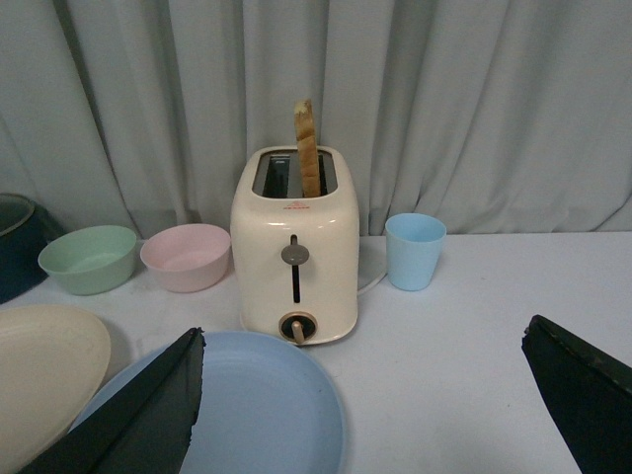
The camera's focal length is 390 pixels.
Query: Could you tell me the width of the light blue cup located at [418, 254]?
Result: 6.5 centimetres
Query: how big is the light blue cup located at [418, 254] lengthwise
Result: 10.3 centimetres
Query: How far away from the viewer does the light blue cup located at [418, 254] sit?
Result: 48.1 centimetres
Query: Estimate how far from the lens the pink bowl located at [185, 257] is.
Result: 58.1 centimetres
